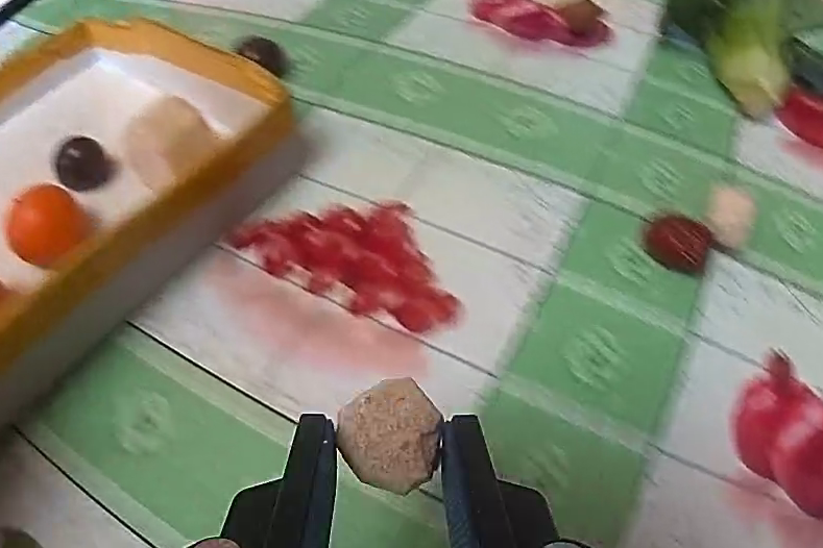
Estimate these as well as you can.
Toward which side of the image, left or right, must the pale cube at <730, 208> move to be horizontally centred?
left
In the picture, does the path from the pale cube at <730, 208> to the tray at <219, 73> go down or up?
up
in the picture, is the pale cube at <730, 208> down or up relative to the small tan cube at <388, 446>?
up
